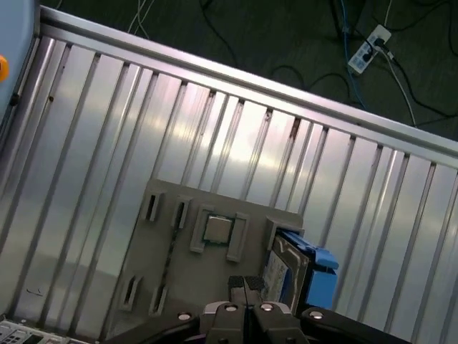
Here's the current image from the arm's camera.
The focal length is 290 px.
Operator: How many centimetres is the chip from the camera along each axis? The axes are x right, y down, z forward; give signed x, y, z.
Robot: (-1.4, 6.6, 35.5)
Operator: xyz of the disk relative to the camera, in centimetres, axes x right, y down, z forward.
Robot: (5.3, 9.2, 28.1)
